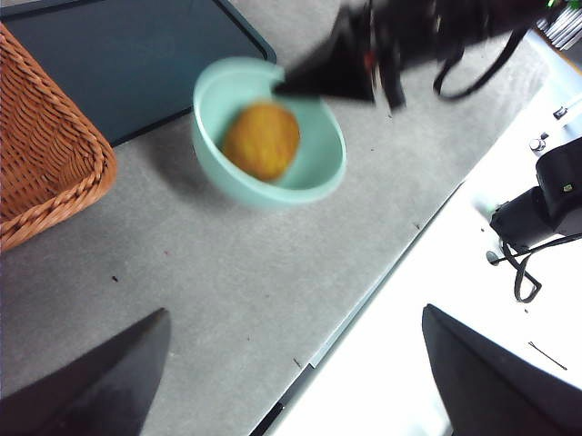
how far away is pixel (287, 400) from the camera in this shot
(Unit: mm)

328 millimeters

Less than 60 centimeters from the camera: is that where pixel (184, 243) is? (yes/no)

yes

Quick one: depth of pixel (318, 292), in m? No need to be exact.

0.38 meters

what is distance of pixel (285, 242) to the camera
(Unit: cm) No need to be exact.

39 centimeters

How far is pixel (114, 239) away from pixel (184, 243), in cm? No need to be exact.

5 centimeters

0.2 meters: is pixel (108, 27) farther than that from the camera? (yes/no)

yes

